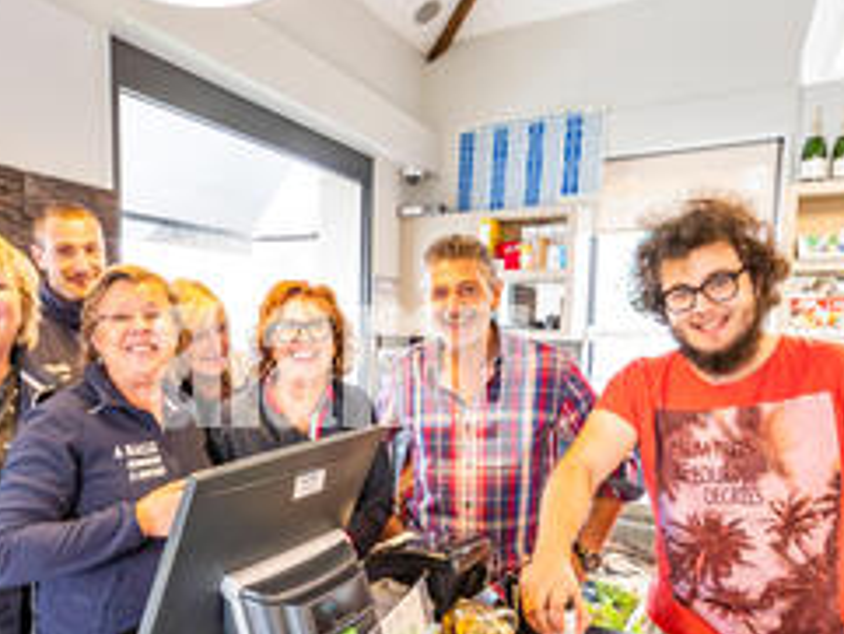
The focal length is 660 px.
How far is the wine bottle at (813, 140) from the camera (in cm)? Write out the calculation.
Edges: (814, 109), (814, 181)
Real span ≈ 33.9 cm
Span in the image = 181 − 109 = 72 px
Depth = focal length × real span ÷ span in the image = 660 × 33.9 ÷ 72 = 310.8 cm
